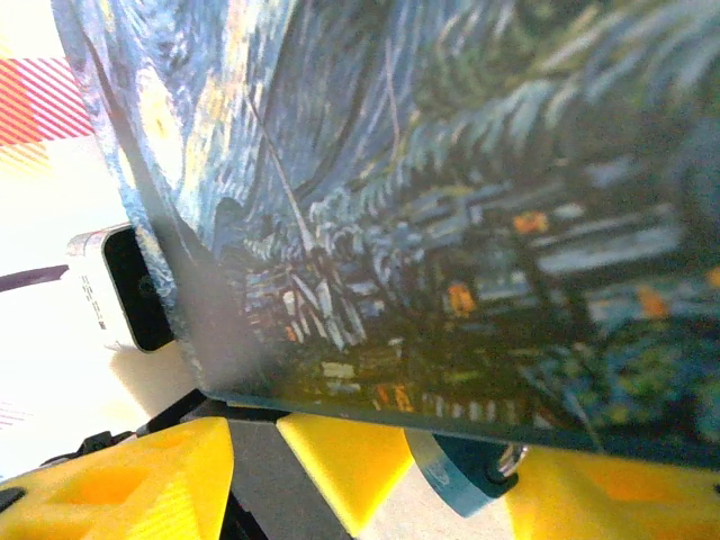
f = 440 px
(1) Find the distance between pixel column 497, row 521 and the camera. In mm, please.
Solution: Somewhere near 170 millimetres.
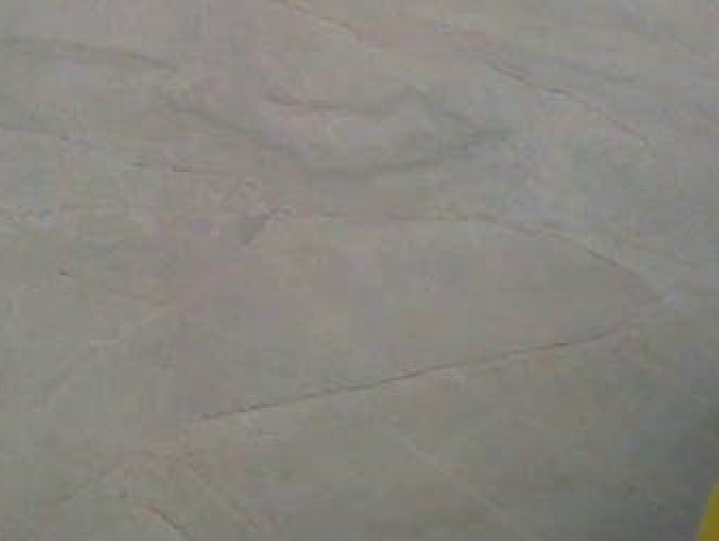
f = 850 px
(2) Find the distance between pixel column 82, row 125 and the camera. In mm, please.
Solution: Somewhere near 216 millimetres.
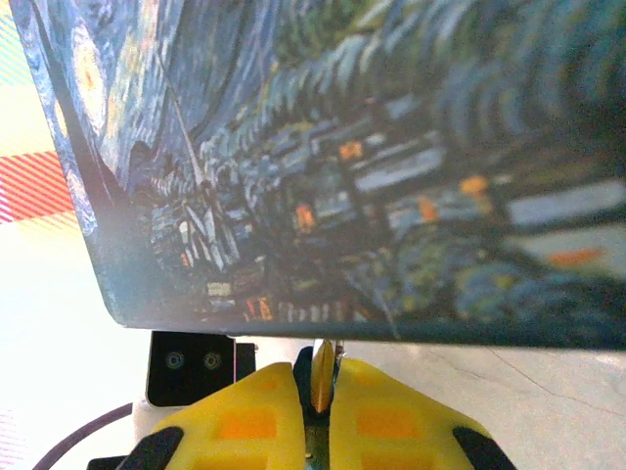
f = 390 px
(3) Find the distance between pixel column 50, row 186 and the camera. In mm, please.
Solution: Somewhere near 547 millimetres.
